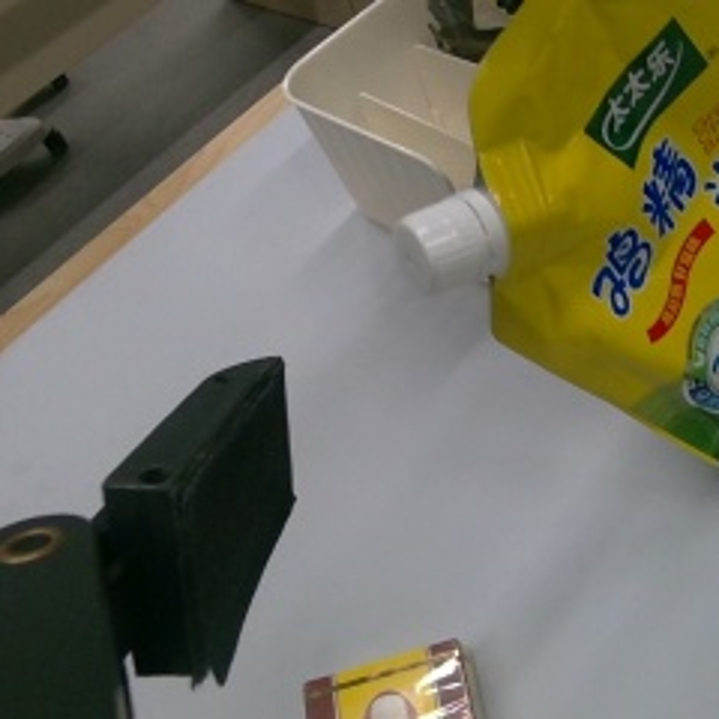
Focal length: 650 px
(1) With respect to the picture, does the box at <375, 88> head down or up to reach the white cap at <450, 235>?
Solution: down
(2) How does the white cap at <450, 235> compare with the box at <375, 88> in distance from the camera? Answer closer or farther.
Solution: closer
(3) Does the white cap at <450, 235> span less than 1 centimetre in width? Answer yes or no.
Solution: no
